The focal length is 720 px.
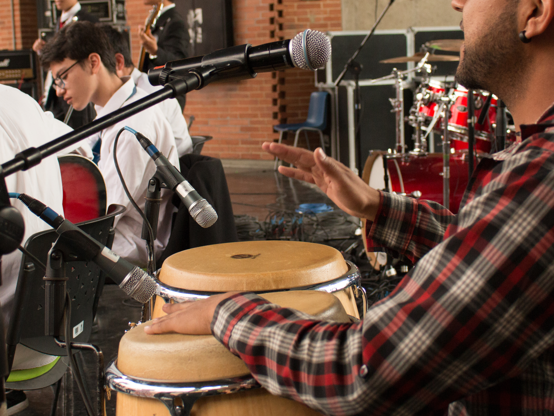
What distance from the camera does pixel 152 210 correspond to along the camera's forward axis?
2412 mm

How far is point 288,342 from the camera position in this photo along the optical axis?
3.26ft

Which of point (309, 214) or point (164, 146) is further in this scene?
point (309, 214)

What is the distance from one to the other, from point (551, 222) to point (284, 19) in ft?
26.8

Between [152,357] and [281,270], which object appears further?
[281,270]

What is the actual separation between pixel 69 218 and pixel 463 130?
10.5ft

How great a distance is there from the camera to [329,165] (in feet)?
4.38

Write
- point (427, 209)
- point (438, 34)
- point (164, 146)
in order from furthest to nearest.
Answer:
point (438, 34)
point (164, 146)
point (427, 209)

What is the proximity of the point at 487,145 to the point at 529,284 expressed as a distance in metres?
4.32

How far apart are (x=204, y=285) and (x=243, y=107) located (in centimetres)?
773

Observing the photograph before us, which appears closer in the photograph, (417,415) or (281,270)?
(417,415)

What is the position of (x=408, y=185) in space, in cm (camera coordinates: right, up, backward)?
(82, 14, -450)

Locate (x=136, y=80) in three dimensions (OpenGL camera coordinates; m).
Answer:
(-0.87, 0.78, -4.42)

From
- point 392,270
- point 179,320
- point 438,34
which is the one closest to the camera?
point 179,320

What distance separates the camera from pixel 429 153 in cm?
509

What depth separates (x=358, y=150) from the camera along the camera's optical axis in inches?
277

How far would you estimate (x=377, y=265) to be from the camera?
14.2 feet

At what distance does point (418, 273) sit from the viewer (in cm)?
92

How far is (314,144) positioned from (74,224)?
744 cm

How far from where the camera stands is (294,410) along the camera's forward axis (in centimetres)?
116

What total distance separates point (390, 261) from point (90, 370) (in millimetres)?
1787

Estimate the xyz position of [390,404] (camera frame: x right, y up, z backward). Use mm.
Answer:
(141, -244, -916)

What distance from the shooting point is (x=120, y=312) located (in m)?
3.99
